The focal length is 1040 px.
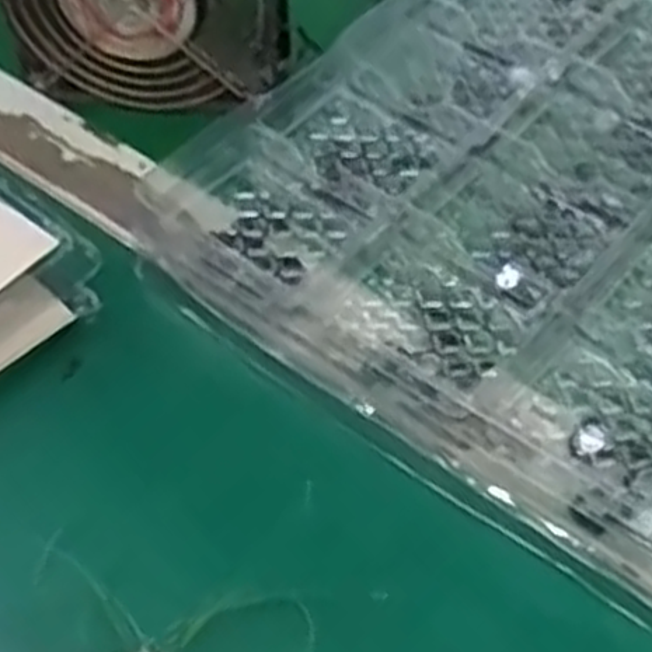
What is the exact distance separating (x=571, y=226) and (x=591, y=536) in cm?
13.0

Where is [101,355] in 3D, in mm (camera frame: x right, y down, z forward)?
(-84, 11, 380)

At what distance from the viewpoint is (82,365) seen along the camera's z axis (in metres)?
0.376

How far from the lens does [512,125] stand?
43.6cm

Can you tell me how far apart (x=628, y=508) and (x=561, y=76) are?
0.698ft

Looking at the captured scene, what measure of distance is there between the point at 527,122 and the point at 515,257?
78mm

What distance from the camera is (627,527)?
1.045ft

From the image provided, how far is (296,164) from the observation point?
0.413 meters

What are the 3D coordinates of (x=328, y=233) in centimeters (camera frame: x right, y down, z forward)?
(0.0, -3.4, 38.9)

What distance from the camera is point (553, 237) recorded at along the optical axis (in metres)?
0.400

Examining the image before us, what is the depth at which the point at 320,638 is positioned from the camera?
307mm

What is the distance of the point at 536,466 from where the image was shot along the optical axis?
33.8 centimetres

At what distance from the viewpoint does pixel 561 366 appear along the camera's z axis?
0.352m

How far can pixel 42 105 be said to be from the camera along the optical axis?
466mm

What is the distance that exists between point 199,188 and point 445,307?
0.106 m

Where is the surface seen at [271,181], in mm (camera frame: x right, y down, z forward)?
(-22, -56, 404)
